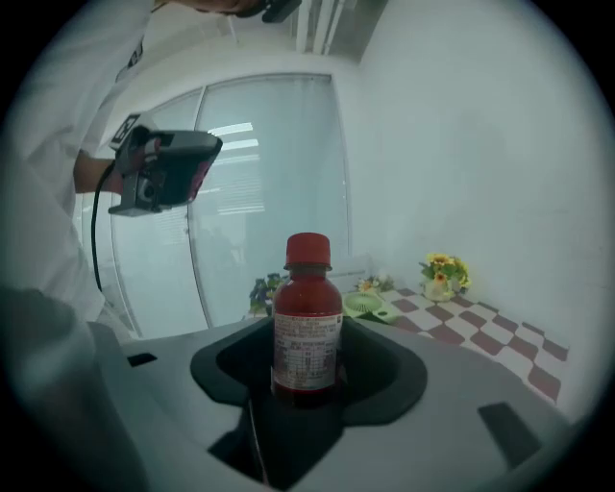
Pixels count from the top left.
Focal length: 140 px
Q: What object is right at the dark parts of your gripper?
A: A bottle with a label and a red cap is there.
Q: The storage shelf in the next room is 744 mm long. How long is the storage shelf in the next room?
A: 744 mm
Q: Depth estimate for the surface at (306, 112), please.
A: 0.744 m.
Q: For my depth test, please say which of the surface at (220, 284) and the surface at (418, 152) is the farther object.
A: The surface at (220, 284).
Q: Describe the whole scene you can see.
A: A red-capped bottle with a printed label is in front of you, at the dark parts of a gripper. Behind it are yellow flowers on a checkered surface, a green item and frosted glass panels. On the left, a person in white has a dark device at their hand.
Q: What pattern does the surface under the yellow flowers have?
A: It has a checkered pattern.
Q: Can you tell how far the surface at (324, 185) is from the camera?
A: 0.834 m.
Q: What's the distance from my viewpoint to the small bottle located at (308, 323)?
A: 0.075 m.
